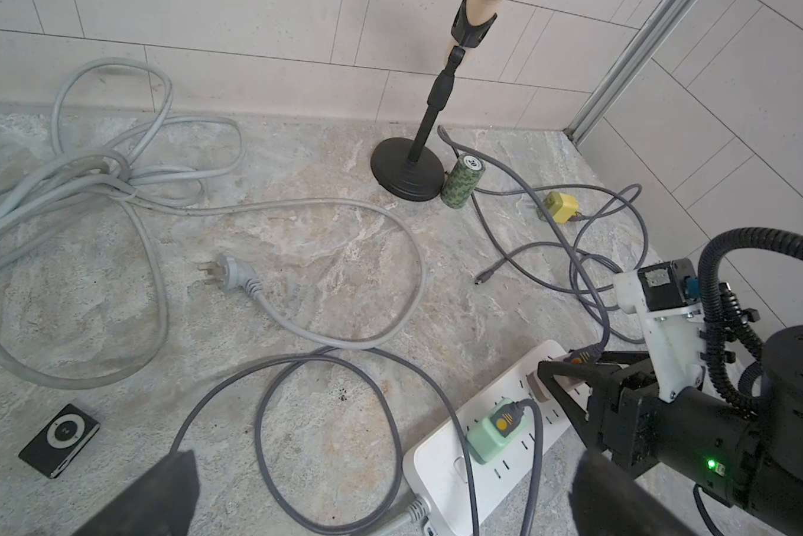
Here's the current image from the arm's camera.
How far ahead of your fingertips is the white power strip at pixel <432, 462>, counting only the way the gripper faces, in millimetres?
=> 156
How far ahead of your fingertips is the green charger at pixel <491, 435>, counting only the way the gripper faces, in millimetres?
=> 153
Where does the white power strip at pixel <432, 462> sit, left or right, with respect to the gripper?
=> right
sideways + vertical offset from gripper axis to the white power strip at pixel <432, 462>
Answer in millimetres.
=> 42 right, 219 down
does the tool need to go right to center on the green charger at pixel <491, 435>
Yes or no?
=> Yes.
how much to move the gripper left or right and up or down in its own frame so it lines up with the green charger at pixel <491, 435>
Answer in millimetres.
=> 87 right, 184 down
